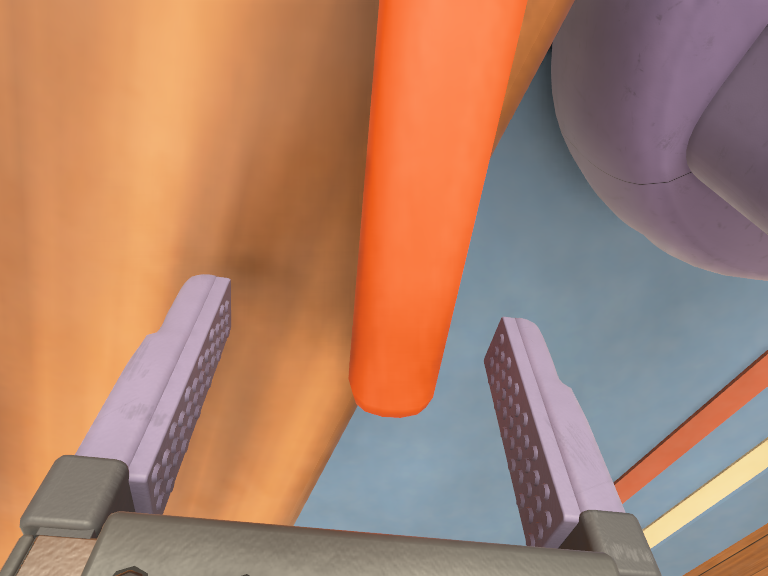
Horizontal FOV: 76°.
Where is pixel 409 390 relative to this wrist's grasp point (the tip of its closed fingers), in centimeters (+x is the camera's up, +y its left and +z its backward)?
(-1.8, -1.1, 0.2)

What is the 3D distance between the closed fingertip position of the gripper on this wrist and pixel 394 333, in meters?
0.016

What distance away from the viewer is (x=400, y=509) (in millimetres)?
1064

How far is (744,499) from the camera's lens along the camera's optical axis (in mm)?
1062

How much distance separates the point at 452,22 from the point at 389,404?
0.091 meters

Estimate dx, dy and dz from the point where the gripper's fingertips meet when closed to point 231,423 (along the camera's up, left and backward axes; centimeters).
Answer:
(-3.9, 4.9, -4.5)

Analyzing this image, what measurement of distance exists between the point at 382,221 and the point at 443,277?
0.019 metres

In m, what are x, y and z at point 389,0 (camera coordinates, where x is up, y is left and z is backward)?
(0.046, -0.001, -0.079)

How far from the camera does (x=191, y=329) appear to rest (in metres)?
0.104

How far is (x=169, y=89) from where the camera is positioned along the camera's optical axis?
0.353 feet

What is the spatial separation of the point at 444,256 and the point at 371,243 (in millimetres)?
16

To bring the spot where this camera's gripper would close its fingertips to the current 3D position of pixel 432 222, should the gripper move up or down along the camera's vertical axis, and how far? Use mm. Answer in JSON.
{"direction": "up", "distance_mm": 22}

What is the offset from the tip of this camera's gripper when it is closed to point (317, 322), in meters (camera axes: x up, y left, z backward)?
(-0.002, 0.015, -0.018)

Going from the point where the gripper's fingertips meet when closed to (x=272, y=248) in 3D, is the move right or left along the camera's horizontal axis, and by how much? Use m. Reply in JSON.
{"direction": "left", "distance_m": 0.025}

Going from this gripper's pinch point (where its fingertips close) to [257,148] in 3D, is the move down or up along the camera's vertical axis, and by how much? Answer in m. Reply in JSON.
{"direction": "up", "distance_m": 0.041}

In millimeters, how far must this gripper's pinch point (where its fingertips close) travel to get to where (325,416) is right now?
59

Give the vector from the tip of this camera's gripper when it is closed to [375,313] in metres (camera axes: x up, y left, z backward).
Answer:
(0.003, -0.003, 0.016)

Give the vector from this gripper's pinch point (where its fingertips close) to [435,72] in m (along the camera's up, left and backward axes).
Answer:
(0.044, -0.013, 0.049)

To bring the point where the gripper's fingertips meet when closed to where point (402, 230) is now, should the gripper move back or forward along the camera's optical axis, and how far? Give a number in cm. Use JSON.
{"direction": "back", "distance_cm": 3.0}

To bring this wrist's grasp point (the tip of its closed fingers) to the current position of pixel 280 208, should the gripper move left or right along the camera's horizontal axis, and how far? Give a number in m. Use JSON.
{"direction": "left", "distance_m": 0.021}
